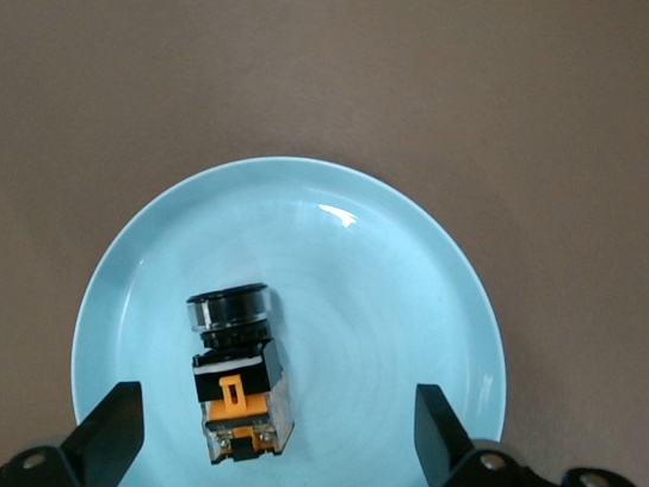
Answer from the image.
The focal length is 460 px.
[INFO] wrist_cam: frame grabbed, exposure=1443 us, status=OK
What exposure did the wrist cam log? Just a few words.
1443 us
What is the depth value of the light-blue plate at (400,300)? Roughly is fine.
Roughly 0.20 m from the viewpoint.
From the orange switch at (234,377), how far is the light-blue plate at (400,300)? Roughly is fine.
Roughly 0.08 m.
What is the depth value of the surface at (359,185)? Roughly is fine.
0.20 m, roughly.
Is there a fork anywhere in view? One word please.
No
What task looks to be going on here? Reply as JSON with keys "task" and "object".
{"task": "picking up from or placing onto a plate", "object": "push-button switch"}
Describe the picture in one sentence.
Two black gripper fingers reach in from the bottom edge over a light-blue plate on a brown surface, with a black and orange push-button switch lying on the plate.
